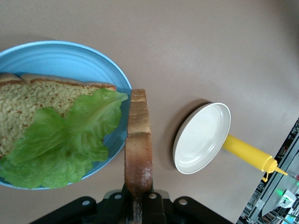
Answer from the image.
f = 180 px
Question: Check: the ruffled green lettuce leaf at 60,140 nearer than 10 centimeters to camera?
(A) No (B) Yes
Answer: A

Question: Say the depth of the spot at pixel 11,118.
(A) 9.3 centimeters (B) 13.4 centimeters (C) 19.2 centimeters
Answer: C

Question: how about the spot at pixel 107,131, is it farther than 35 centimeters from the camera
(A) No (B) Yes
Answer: A

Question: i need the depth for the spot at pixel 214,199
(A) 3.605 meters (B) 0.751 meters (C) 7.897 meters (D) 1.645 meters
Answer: B

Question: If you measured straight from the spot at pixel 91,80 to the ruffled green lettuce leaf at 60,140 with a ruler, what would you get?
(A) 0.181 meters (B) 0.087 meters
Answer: B

